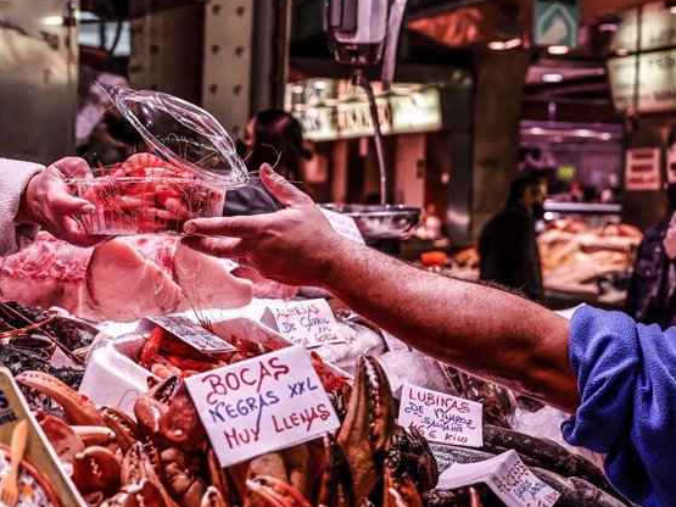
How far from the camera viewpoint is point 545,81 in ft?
50.0

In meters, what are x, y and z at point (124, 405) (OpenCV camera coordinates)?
(-0.35, 0.25, 1.46)

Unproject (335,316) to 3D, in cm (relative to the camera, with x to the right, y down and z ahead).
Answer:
(-1, 17, 236)

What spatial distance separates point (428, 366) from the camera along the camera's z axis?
6.90 ft

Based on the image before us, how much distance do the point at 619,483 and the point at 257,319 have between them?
885 mm

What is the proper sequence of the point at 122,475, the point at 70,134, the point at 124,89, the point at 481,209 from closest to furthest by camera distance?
1. the point at 122,475
2. the point at 124,89
3. the point at 70,134
4. the point at 481,209

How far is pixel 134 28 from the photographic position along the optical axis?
17.6 feet

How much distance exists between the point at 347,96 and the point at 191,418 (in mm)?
12961

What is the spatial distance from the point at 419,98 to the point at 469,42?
321 cm

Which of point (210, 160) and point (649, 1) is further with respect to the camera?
point (649, 1)

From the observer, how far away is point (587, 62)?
1145cm

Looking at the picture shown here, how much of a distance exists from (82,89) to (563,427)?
514 centimetres

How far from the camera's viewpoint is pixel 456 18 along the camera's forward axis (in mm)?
8384

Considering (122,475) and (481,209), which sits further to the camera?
(481,209)

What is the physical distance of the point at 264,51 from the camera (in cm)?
482

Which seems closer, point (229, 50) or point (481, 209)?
point (229, 50)

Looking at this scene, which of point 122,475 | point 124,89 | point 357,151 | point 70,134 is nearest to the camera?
point 122,475

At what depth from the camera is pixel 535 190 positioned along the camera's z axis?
6242 mm

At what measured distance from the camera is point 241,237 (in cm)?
140

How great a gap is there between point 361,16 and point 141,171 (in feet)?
4.82

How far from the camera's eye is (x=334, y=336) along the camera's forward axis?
2.01 meters

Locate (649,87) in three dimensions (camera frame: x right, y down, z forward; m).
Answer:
(3.09, -1.65, 8.81)

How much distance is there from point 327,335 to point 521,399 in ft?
1.86
